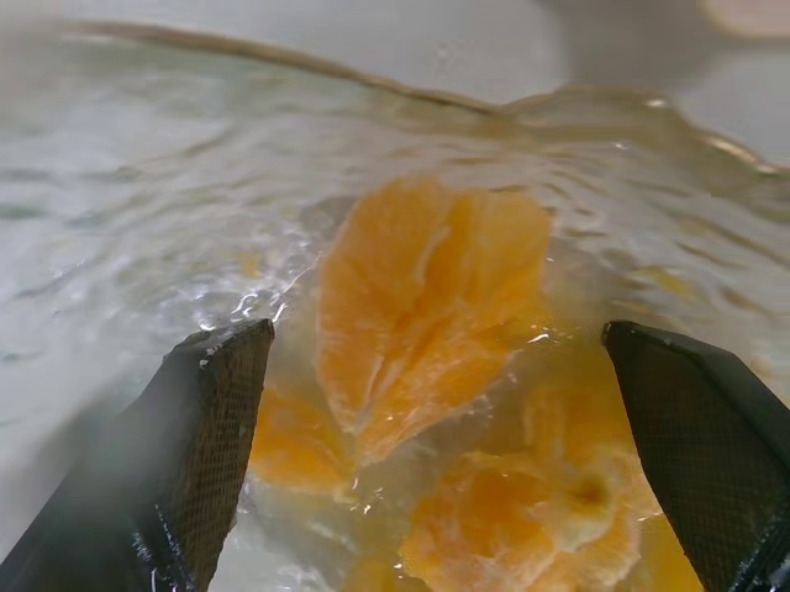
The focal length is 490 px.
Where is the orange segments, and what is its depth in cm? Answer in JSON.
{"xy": [426, 310], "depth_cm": 8.6}
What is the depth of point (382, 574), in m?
0.112
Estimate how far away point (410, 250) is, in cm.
8.3
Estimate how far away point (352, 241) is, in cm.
8.6
